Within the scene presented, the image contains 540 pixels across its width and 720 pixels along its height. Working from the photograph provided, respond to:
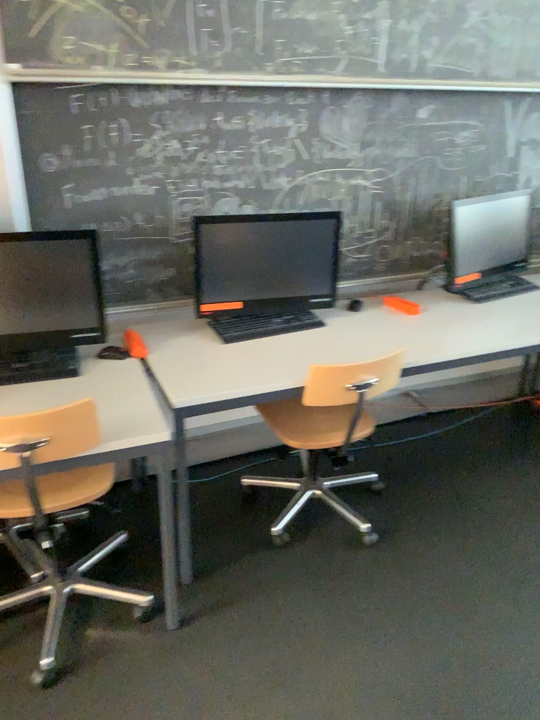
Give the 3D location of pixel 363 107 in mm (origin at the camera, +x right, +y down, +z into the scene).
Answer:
(394, -1028, 2508)

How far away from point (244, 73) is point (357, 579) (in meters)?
1.86

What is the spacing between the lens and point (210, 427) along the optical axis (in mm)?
2973

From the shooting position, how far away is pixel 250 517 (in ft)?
7.99

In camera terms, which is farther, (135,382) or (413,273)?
(413,273)

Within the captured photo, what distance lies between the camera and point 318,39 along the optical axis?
2.23 m

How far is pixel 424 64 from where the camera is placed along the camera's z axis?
2.43 metres

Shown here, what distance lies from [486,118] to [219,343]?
1.68 meters

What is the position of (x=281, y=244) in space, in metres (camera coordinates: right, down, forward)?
(0.05, -0.41, 2.31)

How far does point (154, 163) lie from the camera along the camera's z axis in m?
2.28

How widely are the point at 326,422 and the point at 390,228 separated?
3.55 feet

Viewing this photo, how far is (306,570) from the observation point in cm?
216

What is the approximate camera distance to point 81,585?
204cm

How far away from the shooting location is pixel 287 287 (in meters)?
2.38

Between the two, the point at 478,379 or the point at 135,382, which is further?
the point at 478,379

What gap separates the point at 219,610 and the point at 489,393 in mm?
2051

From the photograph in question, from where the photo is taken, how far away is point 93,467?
1714 mm

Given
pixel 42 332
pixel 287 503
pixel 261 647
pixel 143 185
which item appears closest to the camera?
pixel 261 647

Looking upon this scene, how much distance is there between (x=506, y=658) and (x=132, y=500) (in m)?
1.51

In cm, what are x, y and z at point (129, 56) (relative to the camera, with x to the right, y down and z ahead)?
(-47, -99, 201)

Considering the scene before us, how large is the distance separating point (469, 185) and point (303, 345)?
131cm

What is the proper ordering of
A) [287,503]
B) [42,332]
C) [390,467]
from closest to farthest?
1. [42,332]
2. [287,503]
3. [390,467]

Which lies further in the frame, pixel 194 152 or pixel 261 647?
pixel 194 152
